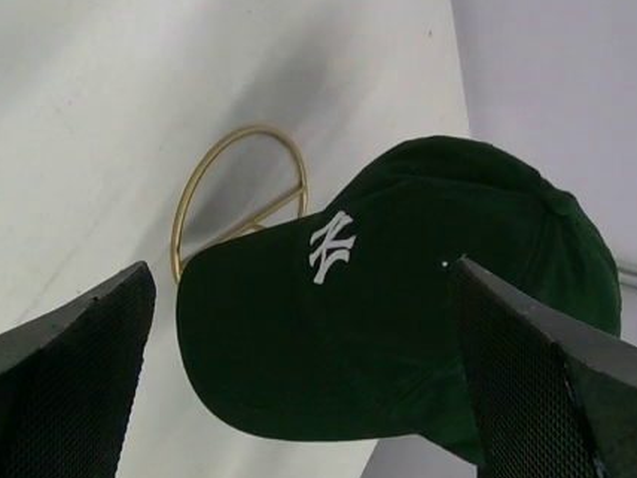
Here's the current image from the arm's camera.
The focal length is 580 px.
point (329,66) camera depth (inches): 18.1
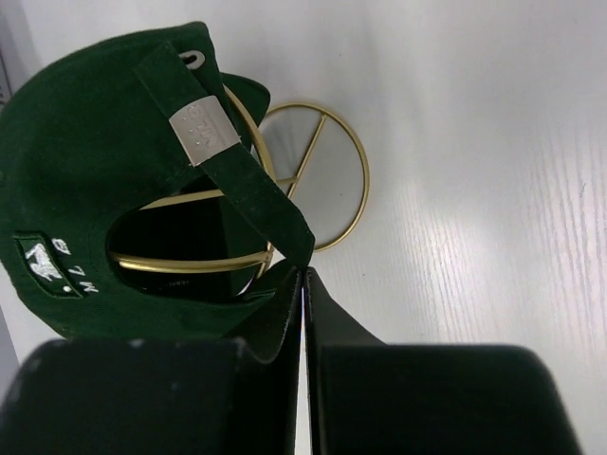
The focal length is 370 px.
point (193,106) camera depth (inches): 5.3
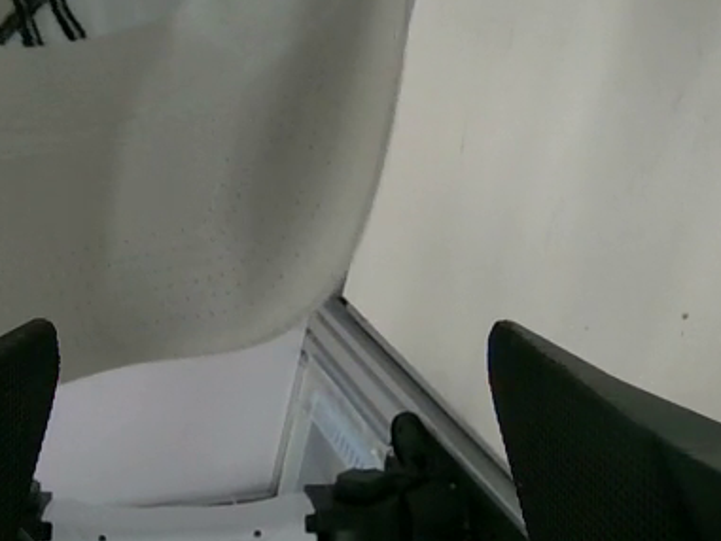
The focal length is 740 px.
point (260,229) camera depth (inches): 8.4
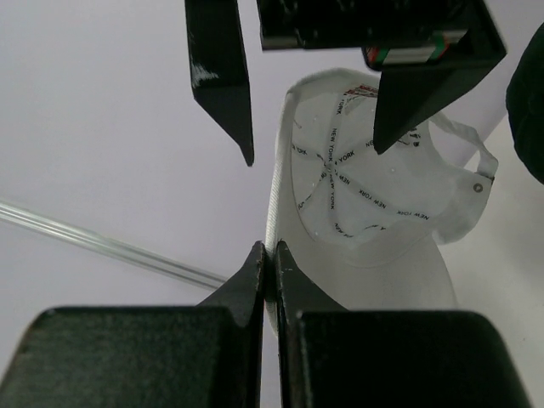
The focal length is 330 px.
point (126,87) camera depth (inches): 24.4
